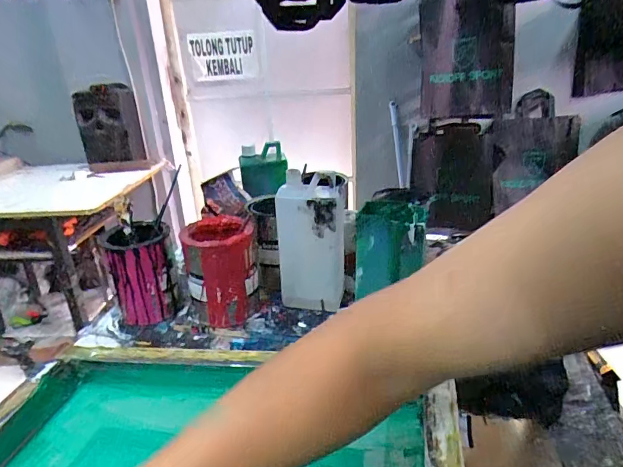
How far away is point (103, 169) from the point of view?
6.147ft

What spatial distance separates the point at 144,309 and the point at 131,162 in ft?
5.032

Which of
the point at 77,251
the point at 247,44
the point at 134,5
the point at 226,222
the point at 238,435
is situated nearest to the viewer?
the point at 238,435

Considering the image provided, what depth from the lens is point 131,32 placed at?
5.998ft

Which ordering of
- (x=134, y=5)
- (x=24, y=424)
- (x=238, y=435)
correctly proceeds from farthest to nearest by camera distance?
(x=134, y=5) → (x=24, y=424) → (x=238, y=435)

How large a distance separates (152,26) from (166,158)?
0.593m

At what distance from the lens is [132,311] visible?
27.16 inches

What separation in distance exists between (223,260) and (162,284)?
0.449ft

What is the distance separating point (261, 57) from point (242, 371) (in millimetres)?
1857

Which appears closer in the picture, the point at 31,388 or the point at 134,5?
the point at 31,388

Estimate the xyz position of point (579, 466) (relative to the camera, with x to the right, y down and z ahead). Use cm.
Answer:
(28.1, 24.4, 44.6)

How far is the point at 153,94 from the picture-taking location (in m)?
1.977

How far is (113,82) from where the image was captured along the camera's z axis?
1.948m

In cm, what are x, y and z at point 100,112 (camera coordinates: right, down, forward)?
(-92.6, -53.2, 186.7)

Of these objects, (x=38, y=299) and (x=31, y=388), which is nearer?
(x=31, y=388)

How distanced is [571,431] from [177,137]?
2.071 metres

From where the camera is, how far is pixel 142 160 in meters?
2.052

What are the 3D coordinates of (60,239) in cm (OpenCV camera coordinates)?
(-91.6, 2.3, 155.3)

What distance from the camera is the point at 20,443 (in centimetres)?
45.9

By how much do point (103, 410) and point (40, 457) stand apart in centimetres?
7.1

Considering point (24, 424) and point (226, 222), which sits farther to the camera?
point (226, 222)

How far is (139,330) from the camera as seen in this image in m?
0.676

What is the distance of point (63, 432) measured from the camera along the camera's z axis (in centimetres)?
47.4
